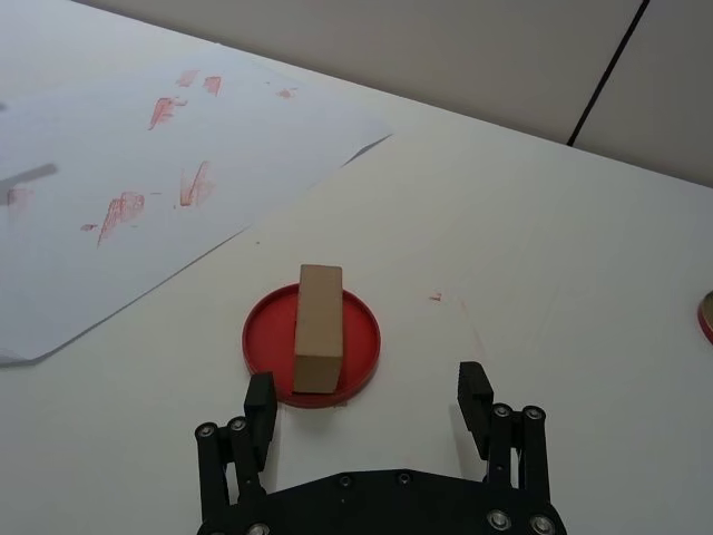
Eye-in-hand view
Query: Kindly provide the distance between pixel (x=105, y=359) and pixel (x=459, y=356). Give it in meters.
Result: 0.168 meters
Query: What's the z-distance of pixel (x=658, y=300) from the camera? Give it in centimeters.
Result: 27.3 centimeters
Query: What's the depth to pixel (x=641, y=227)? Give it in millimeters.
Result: 322 millimeters
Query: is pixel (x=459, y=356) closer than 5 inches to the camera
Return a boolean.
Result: false
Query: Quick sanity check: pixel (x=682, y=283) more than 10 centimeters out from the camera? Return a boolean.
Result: true
